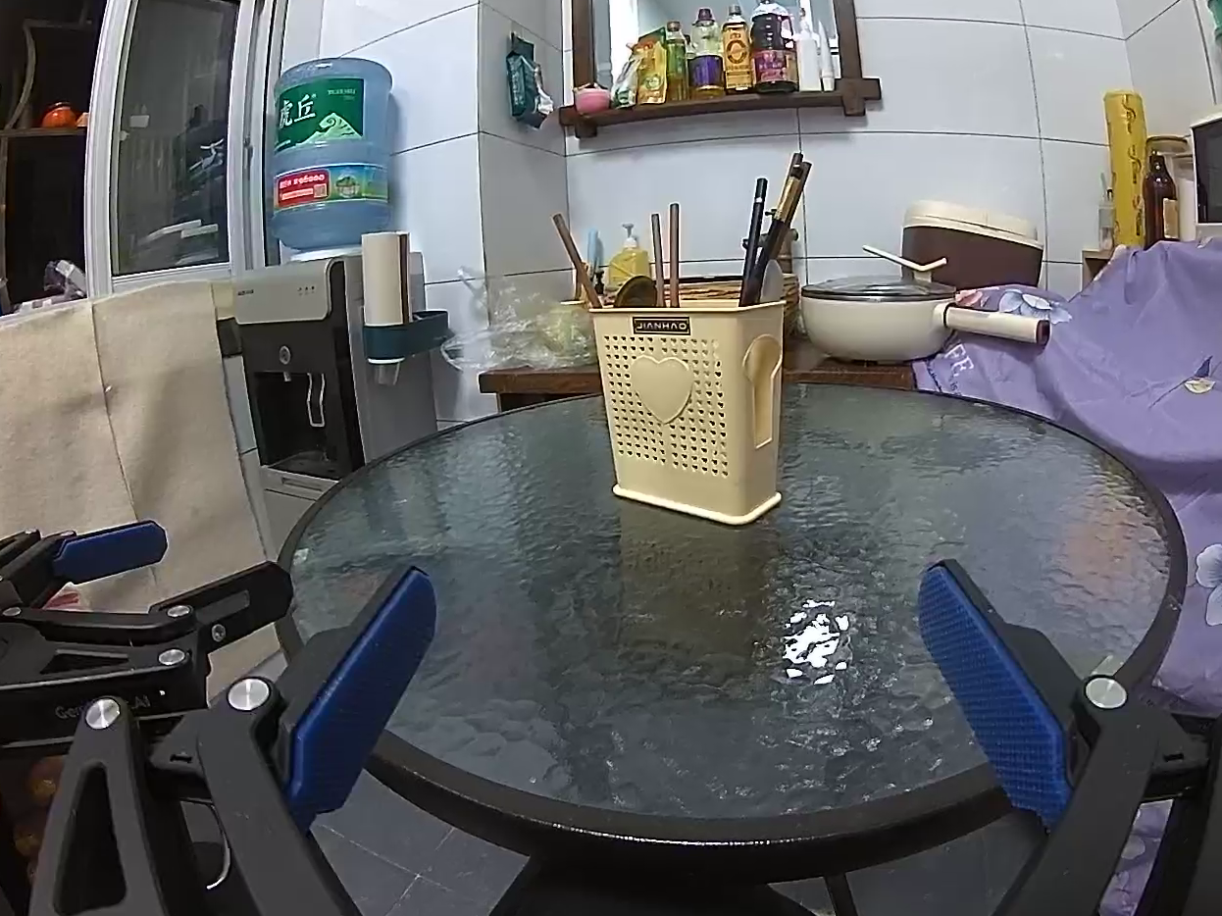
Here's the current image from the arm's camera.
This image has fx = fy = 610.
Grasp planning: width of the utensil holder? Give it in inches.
Approximately 5.4 in.
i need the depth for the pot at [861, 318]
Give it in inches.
37.0 in.
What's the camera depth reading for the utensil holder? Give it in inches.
The camera is 16.7 in from the utensil holder.
